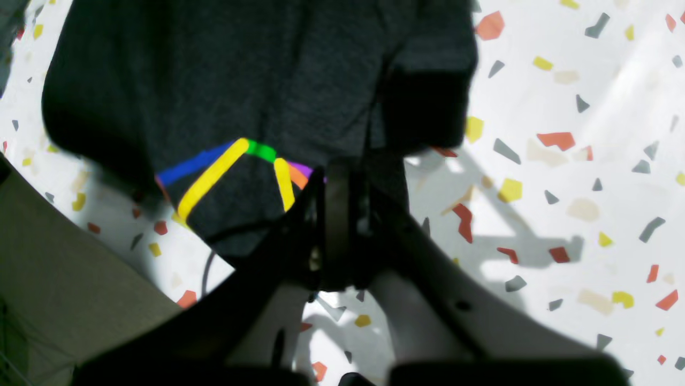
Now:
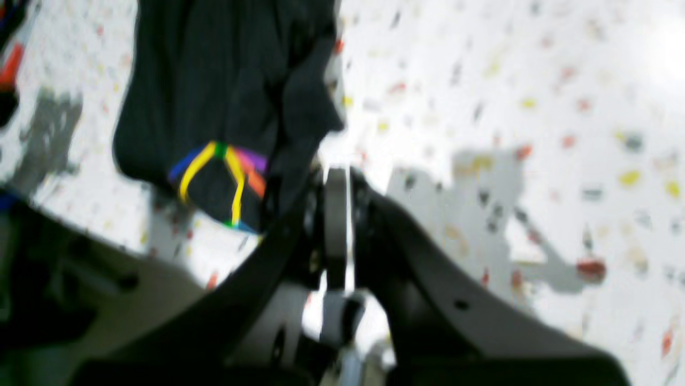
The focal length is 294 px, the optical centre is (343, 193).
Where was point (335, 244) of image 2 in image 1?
moved
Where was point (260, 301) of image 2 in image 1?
on the gripper
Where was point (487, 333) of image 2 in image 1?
on the gripper
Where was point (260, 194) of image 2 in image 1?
hidden
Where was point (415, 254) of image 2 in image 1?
on the gripper
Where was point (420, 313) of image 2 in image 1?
on the gripper
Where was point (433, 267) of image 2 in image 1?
on the gripper
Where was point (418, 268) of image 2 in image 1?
on the gripper
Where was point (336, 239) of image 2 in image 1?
moved
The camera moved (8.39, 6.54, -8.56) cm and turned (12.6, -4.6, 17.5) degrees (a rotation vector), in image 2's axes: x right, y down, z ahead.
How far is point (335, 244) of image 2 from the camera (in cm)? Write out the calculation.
Match in image 1: it moved, so can't triangulate
Estimated depth ≈ 9.3 cm
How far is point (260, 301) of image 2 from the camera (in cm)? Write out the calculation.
Match in image 1: it moves with the camera, so can't triangulate
Estimated depth ≈ 5.9 cm
